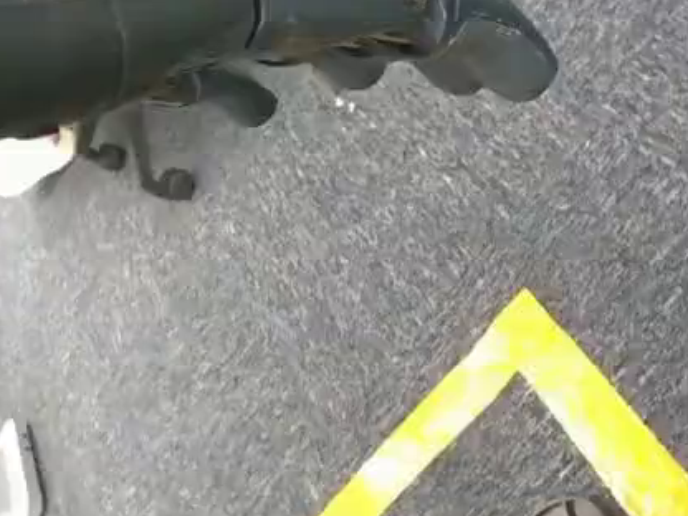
How far is the surface at (501, 290) from where the picture was taken?
Options: 59.5in | 28.7in | 13.8in | 123.6in
28.7in
Is the surface at (554, 194) nearer the camera than the surface at (422, 176) is?
Options: Yes | No
Yes
If you measured straight from the surface at (501, 290) to the surface at (554, 194) with a ruler, what would you get?
Options: 2.6in | 4.3in | 7.1in
4.3in
Find the distance between the surface at (386, 250) and the surface at (192, 253).
Options: 32.7in | 134.2in | 66.3in | 16.2in
16.2in
